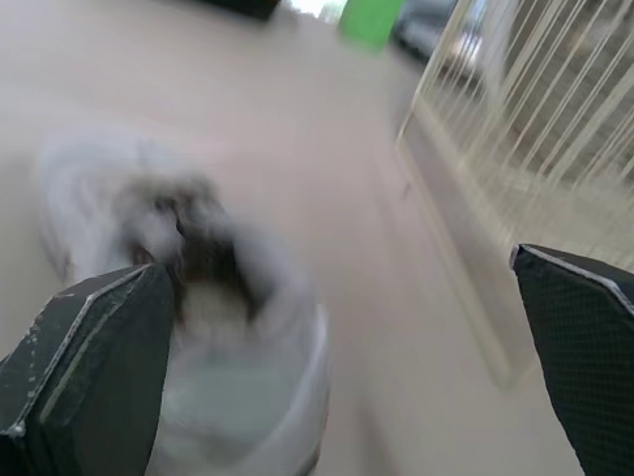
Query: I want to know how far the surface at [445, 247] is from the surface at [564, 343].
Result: 184 millimetres
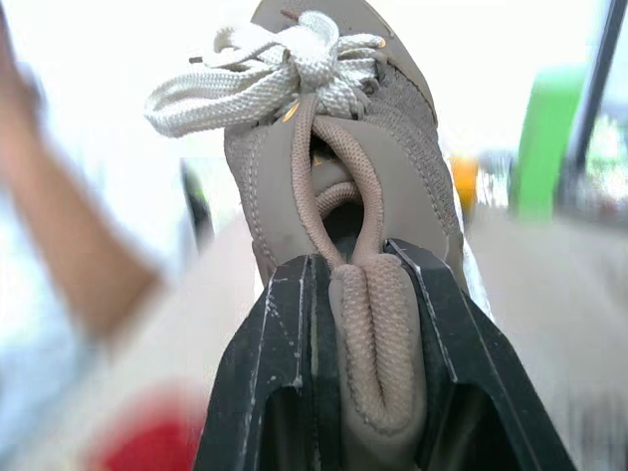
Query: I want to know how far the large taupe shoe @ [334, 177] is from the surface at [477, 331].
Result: 57 millimetres
